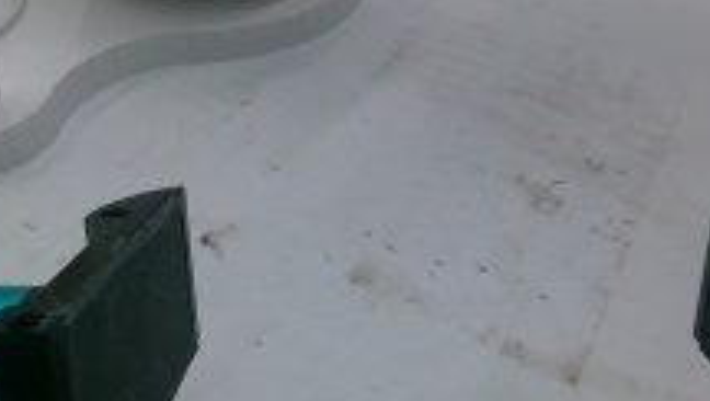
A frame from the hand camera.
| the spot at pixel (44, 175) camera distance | 25.1 centimeters |
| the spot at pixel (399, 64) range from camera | 31.3 centimeters |
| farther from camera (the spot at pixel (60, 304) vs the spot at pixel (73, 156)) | The spot at pixel (73, 156) |
